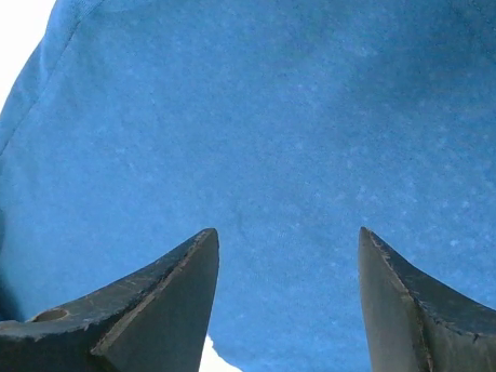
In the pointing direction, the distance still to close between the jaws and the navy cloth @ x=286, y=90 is 7.8 cm.
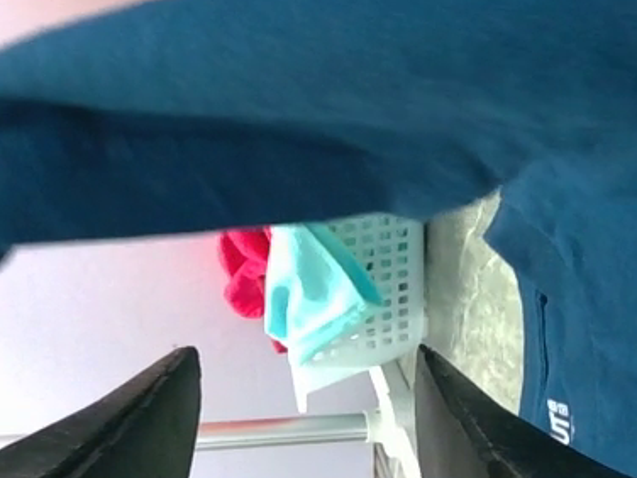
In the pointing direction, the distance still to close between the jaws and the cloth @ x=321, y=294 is 19.2 cm.
